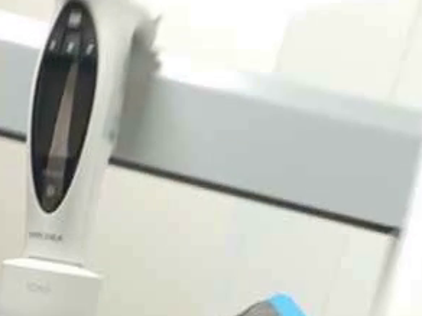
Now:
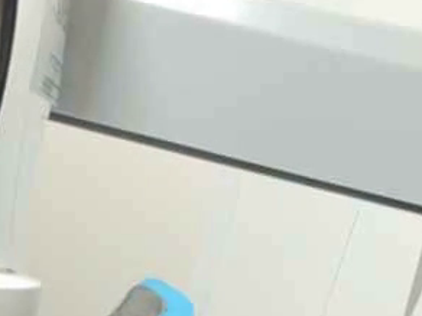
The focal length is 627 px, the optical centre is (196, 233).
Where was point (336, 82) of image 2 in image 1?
[316, 136]
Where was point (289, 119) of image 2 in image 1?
[283, 162]
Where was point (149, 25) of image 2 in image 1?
[180, 95]
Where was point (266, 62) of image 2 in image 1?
[265, 122]
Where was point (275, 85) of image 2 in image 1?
[272, 138]
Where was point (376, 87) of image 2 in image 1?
[345, 139]
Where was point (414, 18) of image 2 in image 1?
[385, 93]
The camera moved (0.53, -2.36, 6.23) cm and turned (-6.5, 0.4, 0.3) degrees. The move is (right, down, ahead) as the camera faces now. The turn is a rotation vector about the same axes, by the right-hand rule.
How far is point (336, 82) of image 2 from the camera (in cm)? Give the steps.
Match in image 1: (316, 136)
Lens distortion: small
Without the rotation = (316, 136) rotated by (6.5, -0.4, -0.3) degrees = (314, 61)
Shift in x = 314 - 336 = -22 px
Pixels from centre = 314 - 196 = 118 px
Depth = (focal length * move right - pixels from centre * move ahead) / shift = (627 * 0.53 - 118 * 6.23) / (-22) = (332.31 - 735.14) / (-22) = -402.83 / (-22) = 18.3 cm
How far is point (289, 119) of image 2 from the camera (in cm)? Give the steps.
Match in image 1: (283, 162)
Lens distortion: small
Without the rotation = (283, 162) rotated by (6.5, -0.4, -0.3) degrees = (280, 88)
Shift in y = 88 - 119 = -31 px
Pixels from centre = 88 - 233 = -145 px
Depth = (focal length * move down - pixels from centre * move ahead) / shift = (627 * (-2.36) - (-145) * 6.23) / (-31) = (-1479.72 - (-903.35)) / (-31) = -576.37 / (-31) = 18.6 cm
